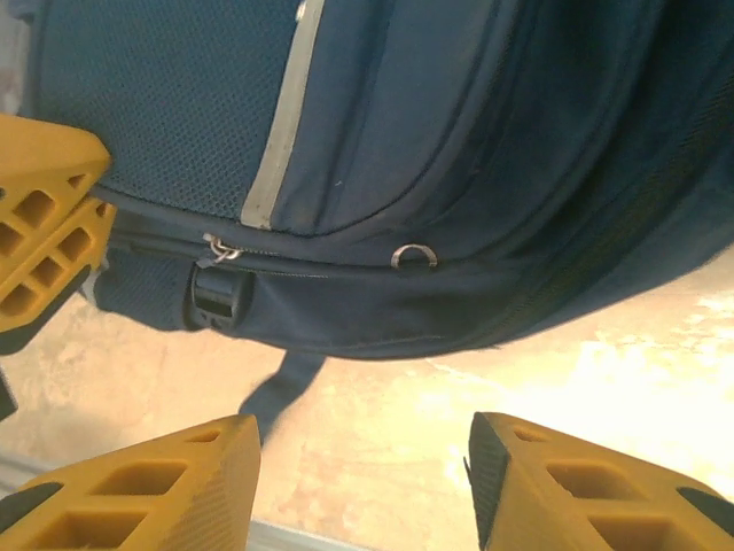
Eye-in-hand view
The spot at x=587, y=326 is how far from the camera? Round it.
approximately 18 centimeters
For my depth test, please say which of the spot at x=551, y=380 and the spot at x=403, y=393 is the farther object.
the spot at x=403, y=393
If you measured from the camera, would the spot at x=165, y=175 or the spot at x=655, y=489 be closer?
the spot at x=655, y=489
